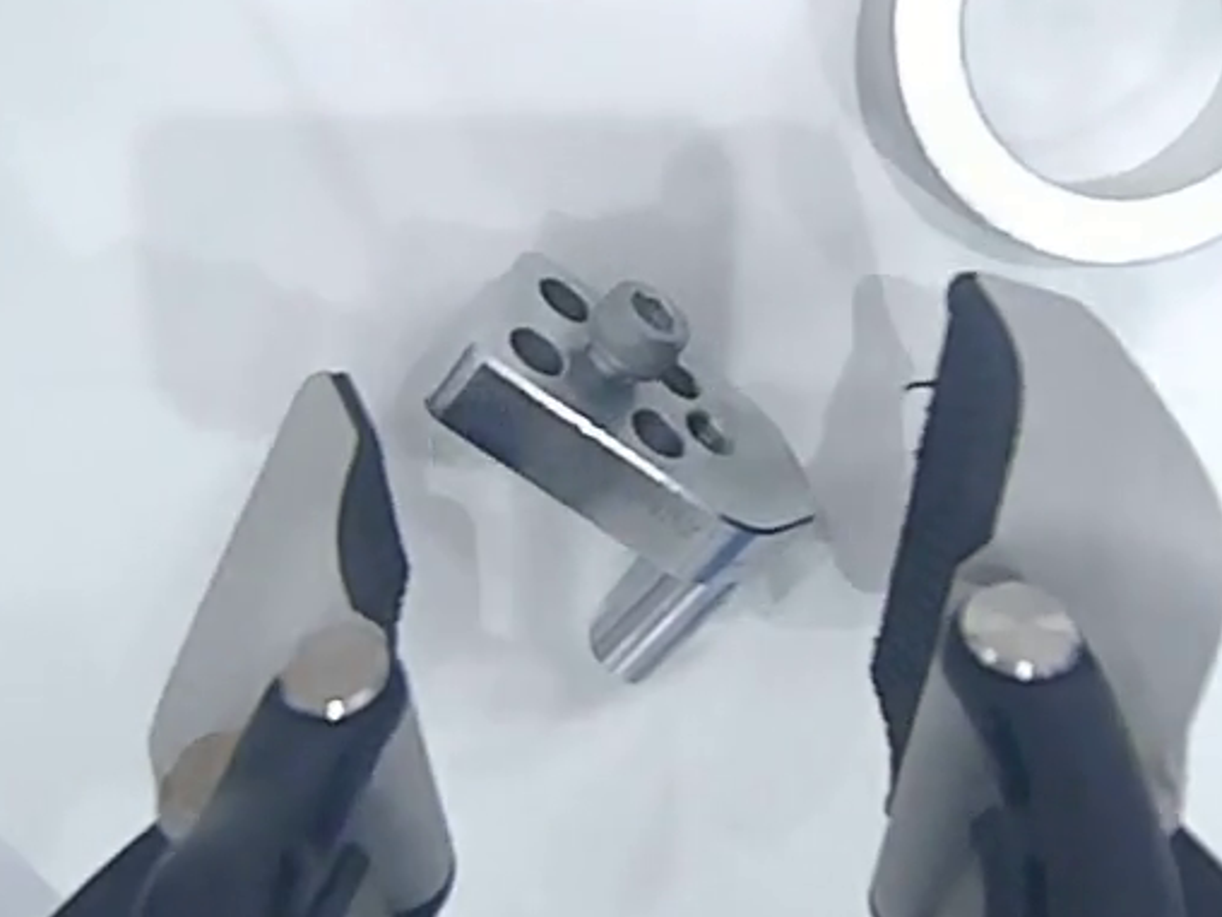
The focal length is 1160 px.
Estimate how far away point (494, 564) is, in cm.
14.3
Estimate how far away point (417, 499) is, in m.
0.141
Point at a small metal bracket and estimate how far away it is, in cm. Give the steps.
Position in the image: (580, 388)
Endpoints: (489, 295), (728, 594)
Apparent span = √((728 − 489)² + (594 − 295)²) = 383 px
Real span ≈ 3.9 cm
Distance = focal length × real span / apparent span = 1160 × 3.9 / 383 = 11.8 cm
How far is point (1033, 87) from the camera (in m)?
0.127
